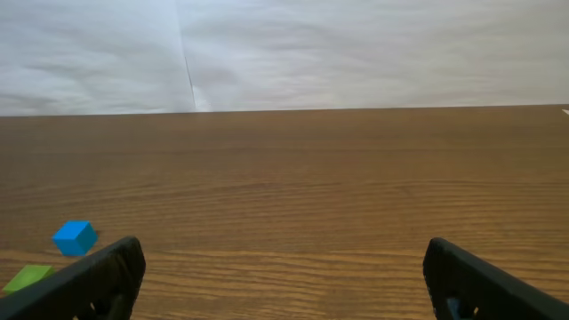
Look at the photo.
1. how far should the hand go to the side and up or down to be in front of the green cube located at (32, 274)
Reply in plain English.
To point right at the green cube located at (32, 274), I need to shift 23.1 cm to the left and 14.0 cm down.
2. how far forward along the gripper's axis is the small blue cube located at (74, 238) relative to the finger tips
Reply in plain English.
Depth-wise, along the approach, the small blue cube located at (74, 238) lies in front of the fingers by 15.4 cm.
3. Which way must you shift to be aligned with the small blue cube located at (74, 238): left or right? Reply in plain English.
With respect to the fingers, the small blue cube located at (74, 238) is located on the left.
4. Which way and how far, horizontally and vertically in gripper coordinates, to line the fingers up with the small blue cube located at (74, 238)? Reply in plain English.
To line the gripper up with the small blue cube located at (74, 238) in its own frame, it should move 22.5 cm to the left and 14.2 cm down.
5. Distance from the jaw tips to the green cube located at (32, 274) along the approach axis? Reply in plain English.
Moving straight along its axis, the tool tip reaches the level of the green cube located at (32, 274) after 10.6 cm.
